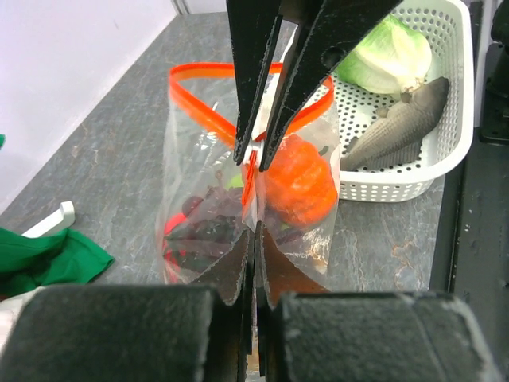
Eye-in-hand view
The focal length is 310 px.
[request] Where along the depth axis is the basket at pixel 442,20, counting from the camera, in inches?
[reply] 17.7 inches
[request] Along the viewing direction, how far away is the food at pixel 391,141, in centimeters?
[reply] 40.1 centimeters
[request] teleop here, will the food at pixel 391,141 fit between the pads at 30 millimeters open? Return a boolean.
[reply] false
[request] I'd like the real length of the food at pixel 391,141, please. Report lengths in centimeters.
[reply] 15.3 centimeters
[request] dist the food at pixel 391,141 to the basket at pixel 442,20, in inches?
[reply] 8.4 inches
